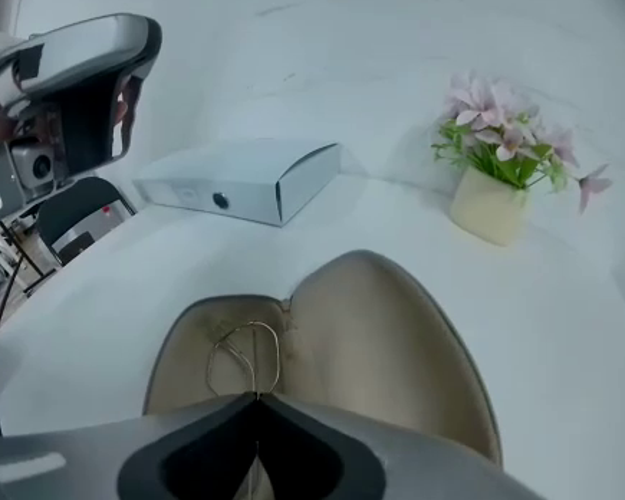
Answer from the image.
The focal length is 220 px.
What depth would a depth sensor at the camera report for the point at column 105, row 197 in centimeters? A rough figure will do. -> 69
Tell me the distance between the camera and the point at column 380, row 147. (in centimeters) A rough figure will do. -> 38
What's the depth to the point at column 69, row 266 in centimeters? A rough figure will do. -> 22
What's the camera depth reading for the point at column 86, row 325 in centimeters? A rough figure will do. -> 15
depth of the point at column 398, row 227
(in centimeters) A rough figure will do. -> 29
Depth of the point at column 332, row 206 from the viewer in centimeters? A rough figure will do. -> 32
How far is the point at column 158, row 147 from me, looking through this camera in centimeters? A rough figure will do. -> 56
